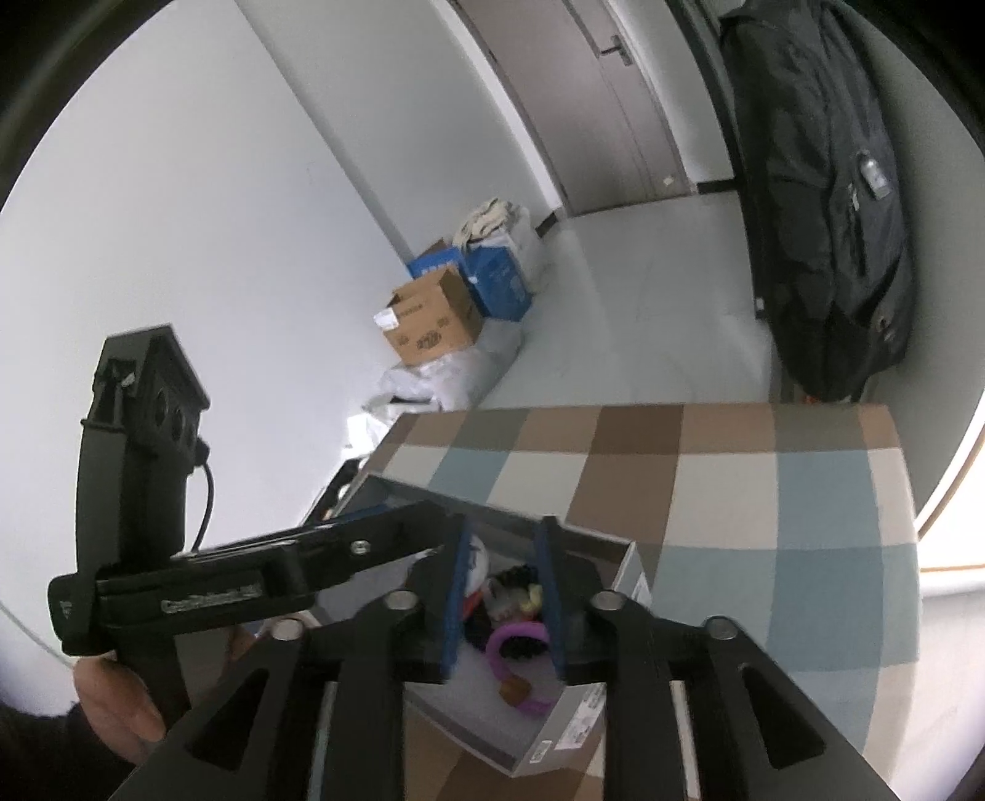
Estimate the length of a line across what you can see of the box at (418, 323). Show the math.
Real size ≈ 29.8 cm
Edge pixels: (387, 340), (471, 297)
Size in pixels = sqrt((471 - 387)^2 + (340 - 297)^2) = 94 px
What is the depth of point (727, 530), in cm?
17.2
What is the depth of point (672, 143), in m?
1.56
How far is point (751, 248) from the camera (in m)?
0.71
